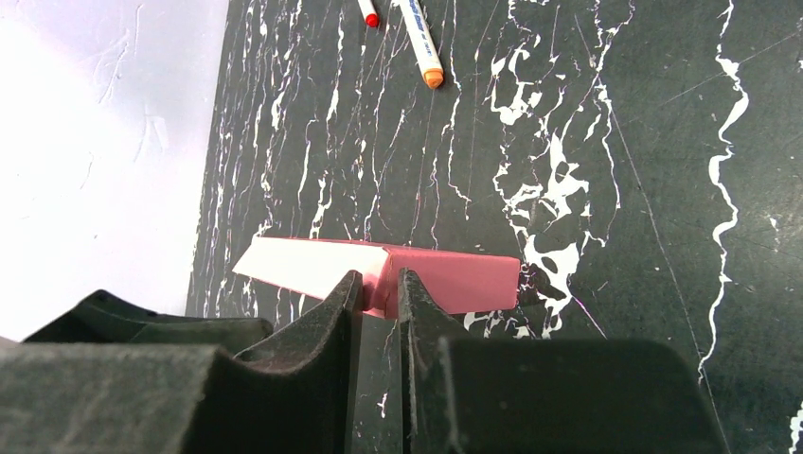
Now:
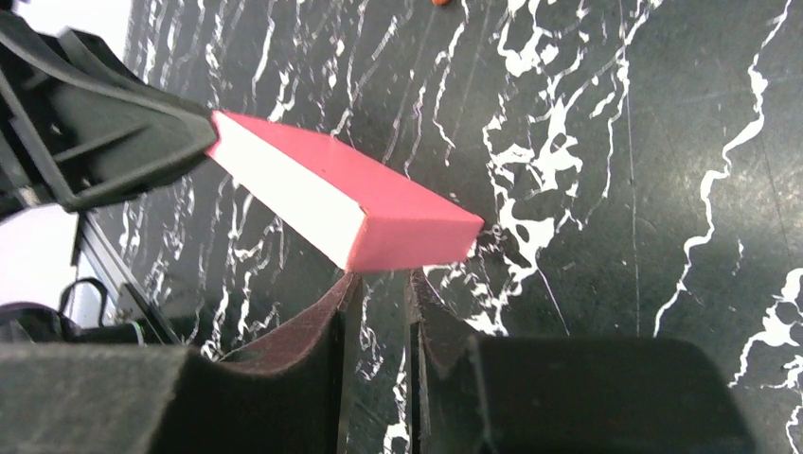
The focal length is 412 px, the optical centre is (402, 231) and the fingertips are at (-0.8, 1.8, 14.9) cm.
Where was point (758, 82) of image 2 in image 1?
[729, 66]
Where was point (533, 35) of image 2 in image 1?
[518, 88]
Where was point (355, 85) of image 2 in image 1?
[379, 172]
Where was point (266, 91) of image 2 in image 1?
[309, 198]
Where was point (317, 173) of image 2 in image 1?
[341, 242]
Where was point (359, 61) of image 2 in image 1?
[380, 152]
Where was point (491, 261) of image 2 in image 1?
[526, 301]
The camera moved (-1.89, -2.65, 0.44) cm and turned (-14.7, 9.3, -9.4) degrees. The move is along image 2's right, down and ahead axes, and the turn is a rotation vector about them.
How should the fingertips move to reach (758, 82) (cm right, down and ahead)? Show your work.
Match in image 1: (729, 66)
Lens distortion: small
With the camera's turn undone = (729, 66) rotated by (14.7, -9.3, 9.4) degrees = (693, 11)
Shift in y = 11 - 82 = -71 px
Pixels from centre = 11 - 231 = -220 px
Depth = (focal length * move down - pixels from centre * move ahead) / shift = (412 * (-2.65) - (-220) * 0.44) / (-71) = (-1091.8 - (-96.8)) / (-71) = -995 / (-71) = 14.0 cm
Right of the camera ~ 12.3 cm
Down from the camera ~ -5.1 cm
Offset = (right, down, depth) - fingertips = (12.3, -5.1, 14.0) - (-0.8, 1.8, 14.9) = (13.1, -6.9, -0.9) cm
Would closing now pinch that exact spot? no
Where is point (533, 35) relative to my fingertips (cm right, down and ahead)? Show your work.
Match in image 1: (518, 88)
Lens distortion: small
With the camera's turn undone = (518, 88) rotated by (14.7, -9.3, 9.4) degrees = (491, -18)
Shift in y = -18 - 35 = -53 px
Pixels from centre = -18 - 231 = -249 px
Depth = (focal length * move down - pixels from centre * move ahead) / shift = (412 * (-2.65) - (-249) * 0.44) / (-53) = (-1091.8 - (-109.56)) / (-53) = -982.24 / (-53) = 18.5 cm
Right of the camera ~ 6.0 cm
Down from the camera ~ -8.9 cm
Offset = (right, down, depth) - fingertips = (6.0, -8.9, 18.5) - (-0.8, 1.8, 14.9) = (6.8, -10.7, 3.6) cm
Would closing now pinch that exact spot? no
